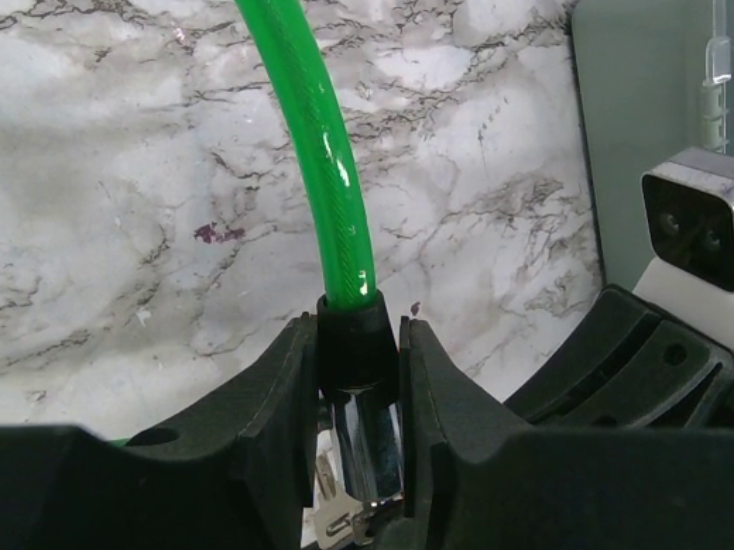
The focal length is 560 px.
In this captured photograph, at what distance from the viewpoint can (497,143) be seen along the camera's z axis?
1.226 feet

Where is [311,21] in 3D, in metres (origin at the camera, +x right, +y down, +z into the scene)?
(-0.027, -0.125, 0.270)

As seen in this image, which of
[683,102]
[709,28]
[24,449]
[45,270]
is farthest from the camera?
[683,102]

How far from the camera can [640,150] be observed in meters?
0.389

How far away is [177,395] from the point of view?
0.275m

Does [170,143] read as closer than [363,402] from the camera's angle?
No

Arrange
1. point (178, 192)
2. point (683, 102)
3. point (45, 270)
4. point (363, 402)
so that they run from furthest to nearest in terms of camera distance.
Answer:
point (683, 102) → point (178, 192) → point (45, 270) → point (363, 402)

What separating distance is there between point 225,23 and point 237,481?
0.758 ft

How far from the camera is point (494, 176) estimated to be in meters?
0.381

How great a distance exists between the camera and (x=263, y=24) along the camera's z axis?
105 millimetres

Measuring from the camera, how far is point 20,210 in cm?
21.6

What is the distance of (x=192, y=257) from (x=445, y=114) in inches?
6.94

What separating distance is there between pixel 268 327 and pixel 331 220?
0.186 metres

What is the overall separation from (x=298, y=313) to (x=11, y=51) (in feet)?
0.569

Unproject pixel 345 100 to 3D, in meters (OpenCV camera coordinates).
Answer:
(-0.011, -0.093, 0.293)

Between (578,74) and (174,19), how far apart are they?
0.983ft

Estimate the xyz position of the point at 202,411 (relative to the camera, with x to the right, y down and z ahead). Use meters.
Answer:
(-0.026, 0.021, 0.088)

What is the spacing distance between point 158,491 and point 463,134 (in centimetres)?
33.3

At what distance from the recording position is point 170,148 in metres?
0.244

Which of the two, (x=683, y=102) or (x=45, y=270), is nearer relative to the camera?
(x=45, y=270)

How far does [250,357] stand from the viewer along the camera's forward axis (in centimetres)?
29.5

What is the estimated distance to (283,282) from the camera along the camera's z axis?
296mm

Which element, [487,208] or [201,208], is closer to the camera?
[201,208]
